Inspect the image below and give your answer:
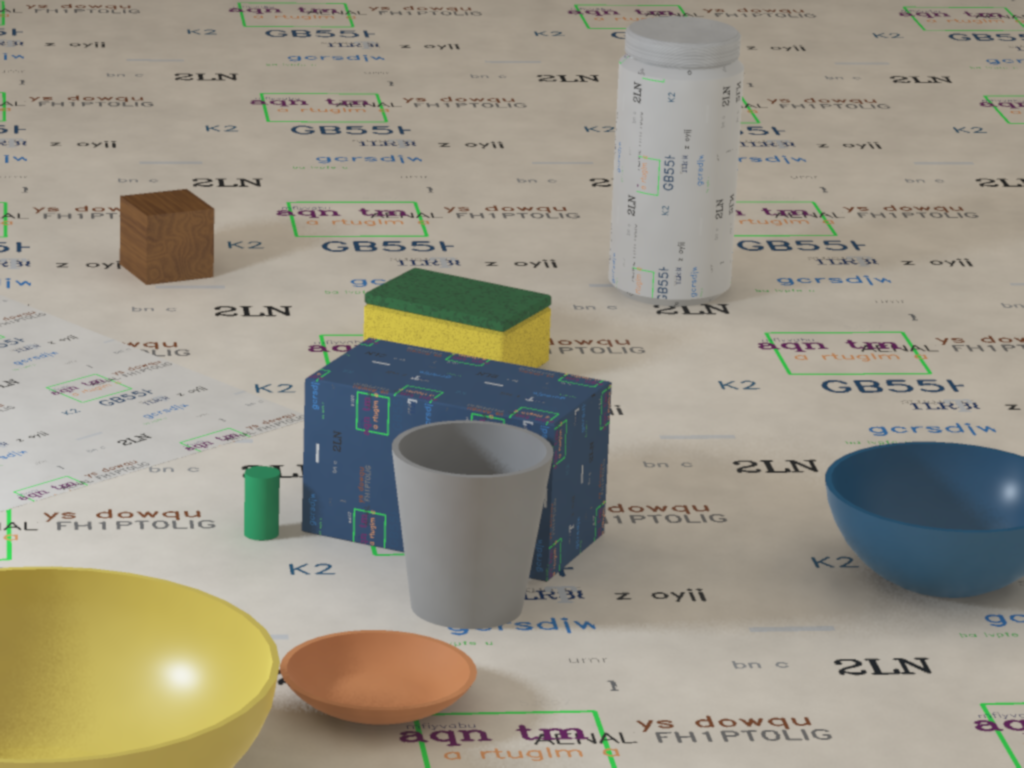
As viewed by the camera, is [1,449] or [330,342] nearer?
[1,449]

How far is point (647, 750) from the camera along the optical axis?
1.60 metres

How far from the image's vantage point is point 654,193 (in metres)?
2.13

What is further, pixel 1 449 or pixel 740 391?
pixel 740 391

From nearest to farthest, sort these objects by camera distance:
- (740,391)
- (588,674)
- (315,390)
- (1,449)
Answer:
(588,674) → (315,390) → (1,449) → (740,391)

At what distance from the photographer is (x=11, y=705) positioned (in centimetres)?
158.6

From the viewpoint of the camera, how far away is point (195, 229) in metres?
2.16

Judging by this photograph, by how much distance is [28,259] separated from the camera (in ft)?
7.18

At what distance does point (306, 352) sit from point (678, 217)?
0.754 ft

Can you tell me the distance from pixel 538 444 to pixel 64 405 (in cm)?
34.2

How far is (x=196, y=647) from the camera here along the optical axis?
1583 millimetres

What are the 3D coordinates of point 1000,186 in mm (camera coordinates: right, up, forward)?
(308, 125, 2405)

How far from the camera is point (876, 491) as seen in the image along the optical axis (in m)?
1.82

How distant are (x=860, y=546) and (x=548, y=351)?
13.40 inches

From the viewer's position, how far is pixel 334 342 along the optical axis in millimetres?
2073

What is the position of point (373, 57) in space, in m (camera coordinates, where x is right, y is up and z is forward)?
(-0.096, 0.226, 2.645)

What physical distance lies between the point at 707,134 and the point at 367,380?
40.0 cm
